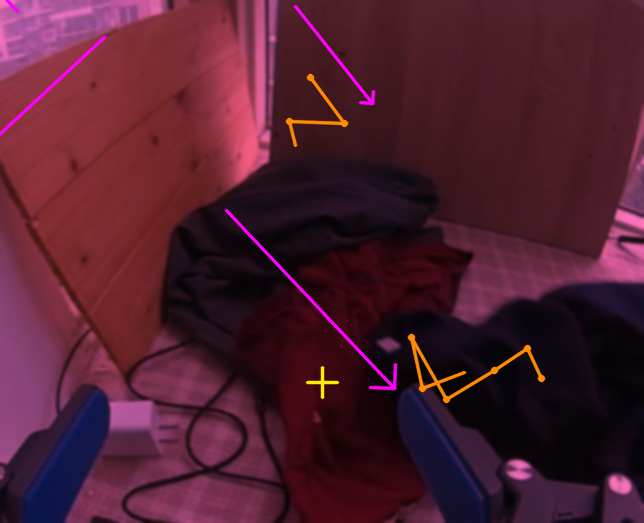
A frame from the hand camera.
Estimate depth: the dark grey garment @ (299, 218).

~38.4 cm

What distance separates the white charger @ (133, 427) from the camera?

~23.9 cm

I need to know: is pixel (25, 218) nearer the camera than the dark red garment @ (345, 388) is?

yes

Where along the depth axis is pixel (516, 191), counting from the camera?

~50.5 cm

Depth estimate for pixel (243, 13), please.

~49.2 cm

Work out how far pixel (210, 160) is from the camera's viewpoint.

~45.7 cm

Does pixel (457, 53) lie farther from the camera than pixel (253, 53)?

no

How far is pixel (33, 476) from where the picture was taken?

~5.6 cm

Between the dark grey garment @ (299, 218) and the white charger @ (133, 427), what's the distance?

~23.9 cm

